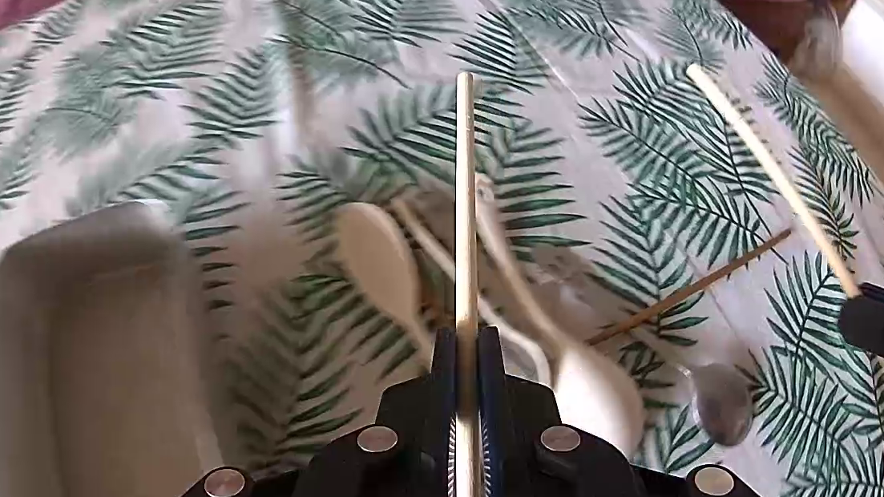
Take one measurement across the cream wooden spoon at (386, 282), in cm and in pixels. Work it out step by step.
True span ≈ 3.1 cm
Endpoints: (362, 294), (417, 267)
Apparent span = √((417 − 362)² + (294 − 267)²) = 61 px
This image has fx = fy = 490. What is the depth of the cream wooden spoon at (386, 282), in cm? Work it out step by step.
Distance = focal length × true span ÷ apparent span = 490 × 3.1 ÷ 61 = 24.9 cm
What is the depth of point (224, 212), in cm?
26.1
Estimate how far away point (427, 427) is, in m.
0.08
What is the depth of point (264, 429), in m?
0.20
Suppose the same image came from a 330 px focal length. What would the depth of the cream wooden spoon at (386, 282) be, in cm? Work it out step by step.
Distance = focal length × true span ÷ apparent span = 330 × 3.1 ÷ 61 = 16.8 cm
